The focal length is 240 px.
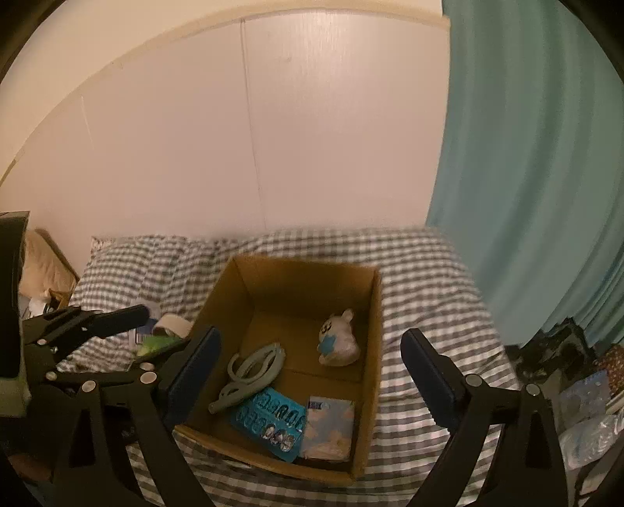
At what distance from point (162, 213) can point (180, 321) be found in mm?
281

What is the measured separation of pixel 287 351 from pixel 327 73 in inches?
15.89

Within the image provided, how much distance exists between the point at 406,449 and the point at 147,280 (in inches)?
19.96

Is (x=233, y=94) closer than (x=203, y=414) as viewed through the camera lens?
No

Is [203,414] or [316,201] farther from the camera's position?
[316,201]

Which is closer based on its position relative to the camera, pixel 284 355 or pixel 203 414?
pixel 203 414

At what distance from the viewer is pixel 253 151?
0.367m

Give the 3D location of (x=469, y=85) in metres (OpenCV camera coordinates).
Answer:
(0.283, -0.316, 0.272)

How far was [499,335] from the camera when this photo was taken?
0.931ft

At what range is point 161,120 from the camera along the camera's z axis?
0.313 metres

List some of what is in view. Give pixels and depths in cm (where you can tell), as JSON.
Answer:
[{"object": "tape roll", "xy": [174, 324], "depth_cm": 28.5}, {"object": "teal curtain", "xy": [527, 176]}, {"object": "blue printed packet", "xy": [269, 423], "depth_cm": 22.2}, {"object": "blue star", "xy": [328, 344], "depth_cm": 26.1}, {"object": "pale green looped clip", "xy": [250, 371], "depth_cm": 27.9}, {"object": "open cardboard box", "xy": [374, 351], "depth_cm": 20.2}]

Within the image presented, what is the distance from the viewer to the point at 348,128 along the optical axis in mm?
339

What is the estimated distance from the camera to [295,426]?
21.7 centimetres

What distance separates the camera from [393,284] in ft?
1.159

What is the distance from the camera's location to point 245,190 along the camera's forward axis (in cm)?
41.7

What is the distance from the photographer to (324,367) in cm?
27.9

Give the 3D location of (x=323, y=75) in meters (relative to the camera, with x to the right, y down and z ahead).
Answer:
(0.017, -0.278, 0.281)

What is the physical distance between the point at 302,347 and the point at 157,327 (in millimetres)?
206
